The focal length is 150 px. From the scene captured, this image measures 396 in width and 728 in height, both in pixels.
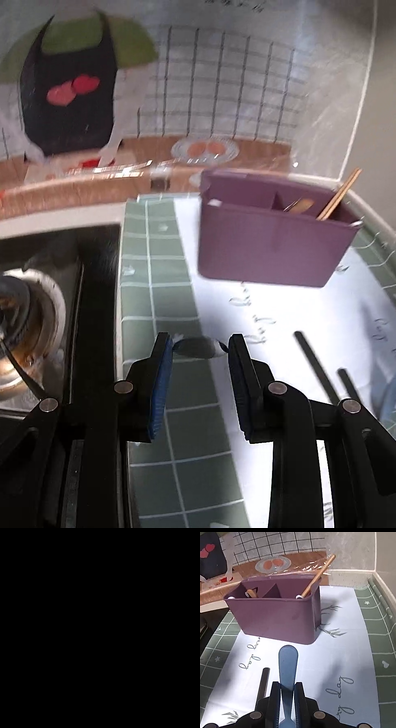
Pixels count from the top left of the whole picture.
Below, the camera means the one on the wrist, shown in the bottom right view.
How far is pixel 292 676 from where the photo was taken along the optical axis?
0.353 ft

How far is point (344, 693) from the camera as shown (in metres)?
0.20

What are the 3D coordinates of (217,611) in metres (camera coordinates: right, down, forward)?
(-0.279, -0.071, 0.461)

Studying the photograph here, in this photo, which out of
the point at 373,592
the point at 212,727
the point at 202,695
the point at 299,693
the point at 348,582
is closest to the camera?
the point at 212,727

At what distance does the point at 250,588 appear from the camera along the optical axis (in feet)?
1.08

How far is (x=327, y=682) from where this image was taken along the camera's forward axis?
0.22m

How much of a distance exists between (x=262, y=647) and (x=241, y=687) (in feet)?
0.33

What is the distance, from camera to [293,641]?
298mm

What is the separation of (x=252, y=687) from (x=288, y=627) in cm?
12.8

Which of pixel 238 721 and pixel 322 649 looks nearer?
pixel 238 721

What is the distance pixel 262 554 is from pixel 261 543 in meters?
0.04

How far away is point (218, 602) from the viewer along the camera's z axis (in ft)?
1.72

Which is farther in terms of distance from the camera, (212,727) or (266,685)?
(266,685)

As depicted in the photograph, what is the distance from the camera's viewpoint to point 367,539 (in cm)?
32.9

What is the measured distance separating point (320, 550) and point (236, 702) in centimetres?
43.0

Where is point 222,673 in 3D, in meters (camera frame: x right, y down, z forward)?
(-0.156, 0.087, 0.269)

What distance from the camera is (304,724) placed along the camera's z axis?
69 mm

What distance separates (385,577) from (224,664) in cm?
44.5

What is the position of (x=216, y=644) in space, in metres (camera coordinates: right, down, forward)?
(-0.205, 0.032, 0.332)

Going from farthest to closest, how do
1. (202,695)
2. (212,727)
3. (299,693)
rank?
(202,695), (299,693), (212,727)

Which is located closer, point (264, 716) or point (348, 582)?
point (264, 716)

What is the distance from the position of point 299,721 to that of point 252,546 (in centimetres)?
46.8

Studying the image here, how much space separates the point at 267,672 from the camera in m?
0.26
